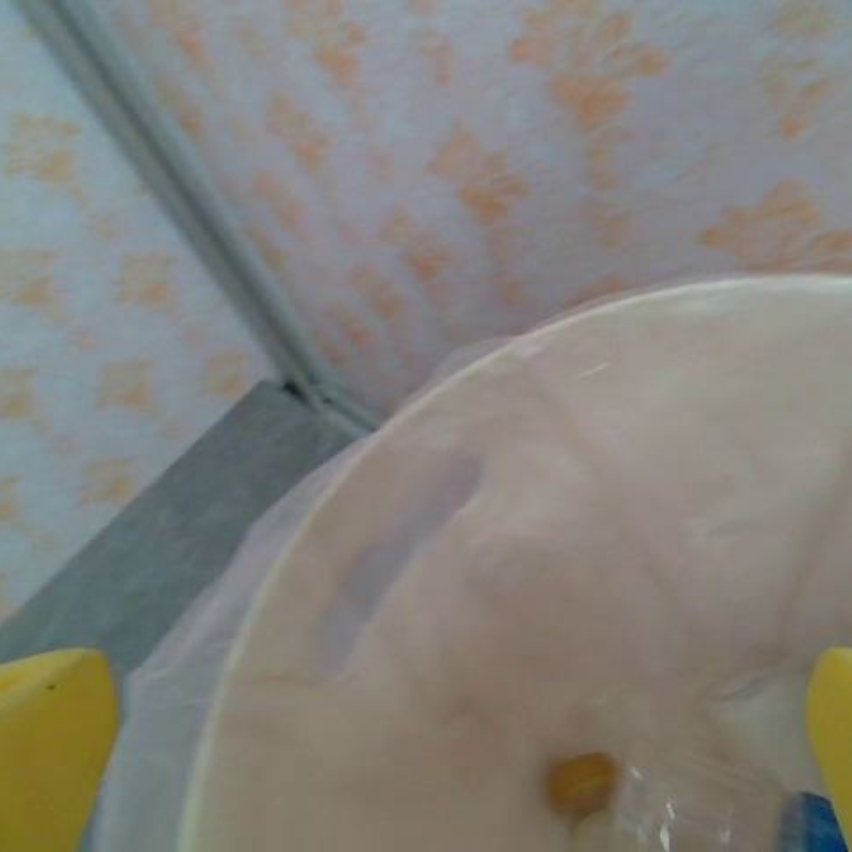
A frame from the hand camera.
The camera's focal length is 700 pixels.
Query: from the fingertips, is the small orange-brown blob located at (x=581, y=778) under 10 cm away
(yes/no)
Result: no
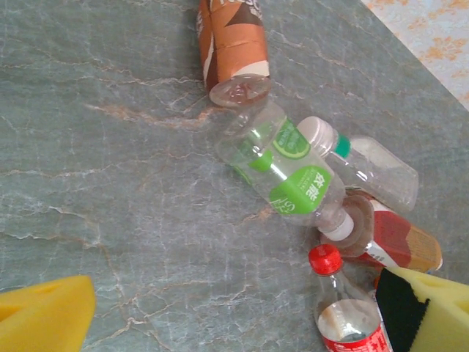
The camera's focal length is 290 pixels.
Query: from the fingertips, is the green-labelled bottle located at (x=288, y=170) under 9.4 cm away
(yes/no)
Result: no
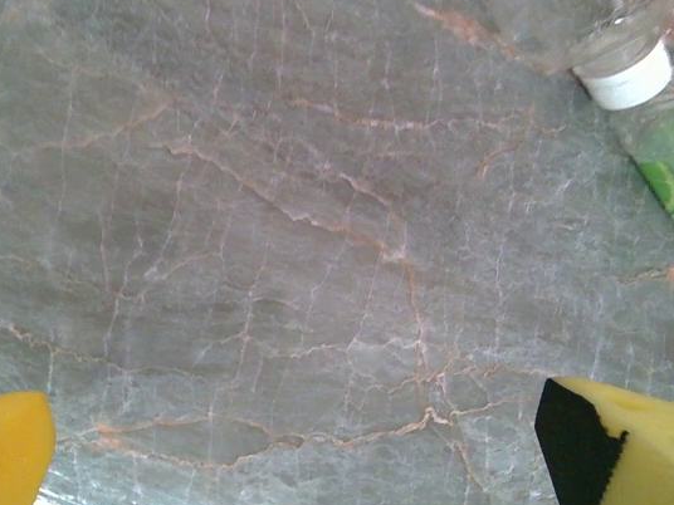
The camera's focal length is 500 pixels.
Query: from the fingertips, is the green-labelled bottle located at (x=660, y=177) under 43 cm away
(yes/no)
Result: yes
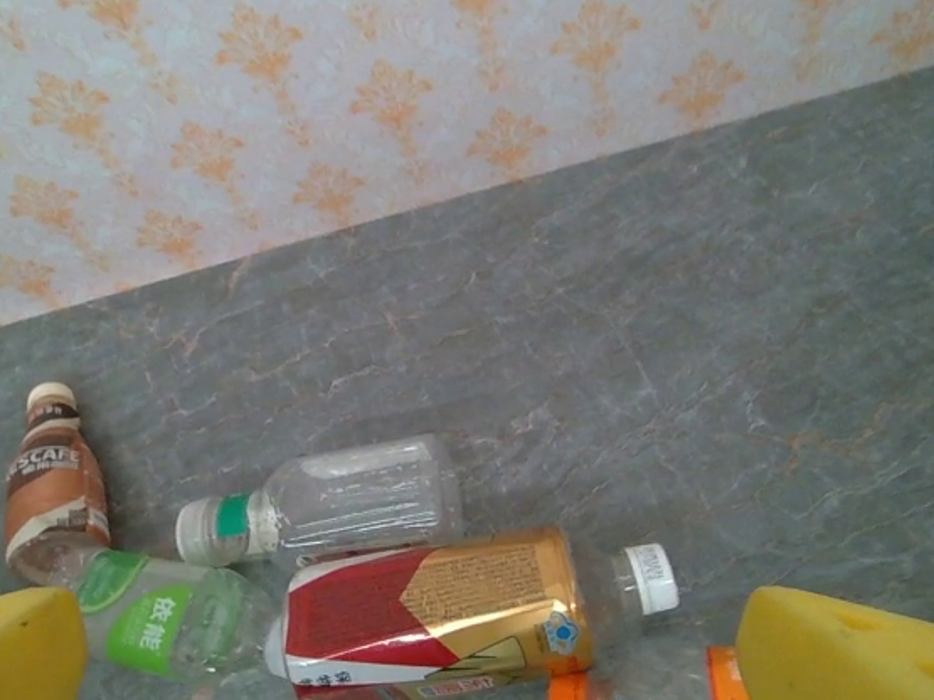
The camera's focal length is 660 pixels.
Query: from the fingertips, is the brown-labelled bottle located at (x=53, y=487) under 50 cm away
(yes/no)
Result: yes
